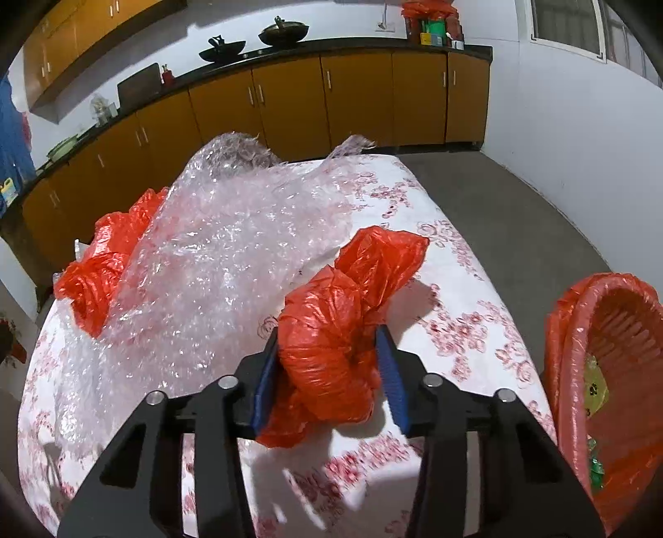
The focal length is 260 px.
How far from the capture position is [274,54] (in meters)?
0.977

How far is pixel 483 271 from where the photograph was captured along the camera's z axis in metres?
0.182

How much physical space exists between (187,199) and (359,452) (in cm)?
15.7

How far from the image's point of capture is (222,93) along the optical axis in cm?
106.7

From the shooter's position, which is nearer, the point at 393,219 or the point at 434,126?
the point at 393,219

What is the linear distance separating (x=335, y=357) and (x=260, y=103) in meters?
1.488

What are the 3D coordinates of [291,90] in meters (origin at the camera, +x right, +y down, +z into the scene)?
(-0.221, -0.989, 1.147)

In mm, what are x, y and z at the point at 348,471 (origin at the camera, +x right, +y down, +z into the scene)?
(8, 102, 99)

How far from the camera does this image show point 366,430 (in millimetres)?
114

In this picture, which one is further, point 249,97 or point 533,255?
point 249,97

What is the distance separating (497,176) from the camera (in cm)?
130.6

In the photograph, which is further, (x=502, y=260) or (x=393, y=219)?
(x=502, y=260)

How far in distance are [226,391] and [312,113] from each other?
4.983 ft

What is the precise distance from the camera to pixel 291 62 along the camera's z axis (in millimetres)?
1028

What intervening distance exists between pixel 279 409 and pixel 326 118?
1528mm

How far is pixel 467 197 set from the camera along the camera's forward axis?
3.816ft

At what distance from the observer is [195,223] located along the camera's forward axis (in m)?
0.115

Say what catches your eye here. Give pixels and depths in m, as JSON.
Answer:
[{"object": "floral tablecloth", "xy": [456, 331], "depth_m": 0.146}, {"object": "grey floor", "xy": [517, 215], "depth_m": 1.029}, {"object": "crumpled red plastic bag", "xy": [331, 331], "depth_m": 0.101}]
